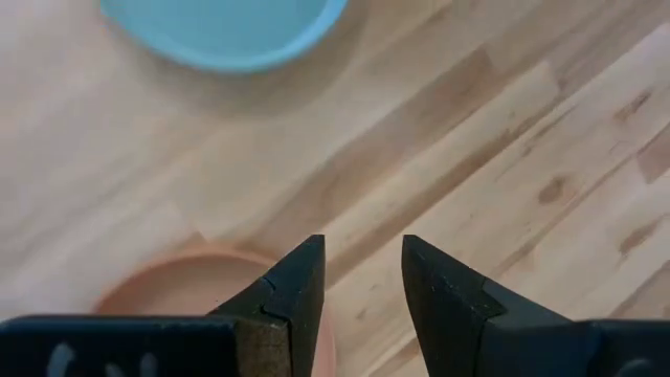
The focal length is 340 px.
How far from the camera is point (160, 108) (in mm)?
235

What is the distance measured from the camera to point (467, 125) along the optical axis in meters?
0.29

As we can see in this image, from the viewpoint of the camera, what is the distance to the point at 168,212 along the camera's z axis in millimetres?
243

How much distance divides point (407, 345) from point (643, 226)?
28.3cm

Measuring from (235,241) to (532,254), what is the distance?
0.27 metres

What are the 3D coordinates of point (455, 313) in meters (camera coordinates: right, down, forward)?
(0.024, 0.025, 0.069)

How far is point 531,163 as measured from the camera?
312mm

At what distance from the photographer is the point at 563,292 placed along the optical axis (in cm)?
33.7

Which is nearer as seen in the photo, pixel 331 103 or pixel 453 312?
pixel 453 312

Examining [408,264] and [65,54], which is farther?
[65,54]

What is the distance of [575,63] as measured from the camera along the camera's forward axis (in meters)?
0.31

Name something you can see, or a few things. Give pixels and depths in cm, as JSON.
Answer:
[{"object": "light blue plate", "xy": [226, 25], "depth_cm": 23.6}, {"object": "terracotta plate", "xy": [199, 283], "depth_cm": 25.3}]

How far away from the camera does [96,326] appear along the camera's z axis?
3.4 centimetres

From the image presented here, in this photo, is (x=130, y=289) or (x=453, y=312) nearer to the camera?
(x=453, y=312)

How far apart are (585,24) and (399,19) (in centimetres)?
18.6

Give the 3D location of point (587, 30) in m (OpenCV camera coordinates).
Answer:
(0.233, -0.149, 0.311)

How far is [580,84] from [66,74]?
41.8cm

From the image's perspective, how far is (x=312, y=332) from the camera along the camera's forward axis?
0.258 ft
